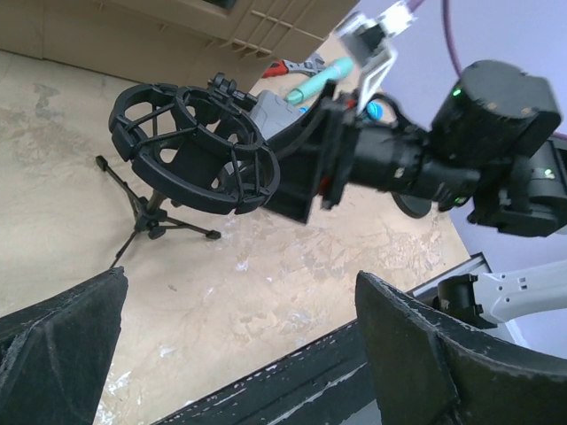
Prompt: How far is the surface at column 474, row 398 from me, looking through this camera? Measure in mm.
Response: 69 mm

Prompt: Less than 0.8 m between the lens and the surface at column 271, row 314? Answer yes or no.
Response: Yes

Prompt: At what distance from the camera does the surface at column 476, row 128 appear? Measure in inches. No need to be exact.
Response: 11 in

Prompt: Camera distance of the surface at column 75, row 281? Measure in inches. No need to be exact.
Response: 17 in

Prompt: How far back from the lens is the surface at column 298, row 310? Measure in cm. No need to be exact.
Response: 58 cm

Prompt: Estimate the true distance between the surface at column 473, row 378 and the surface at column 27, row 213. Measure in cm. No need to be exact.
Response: 50 cm

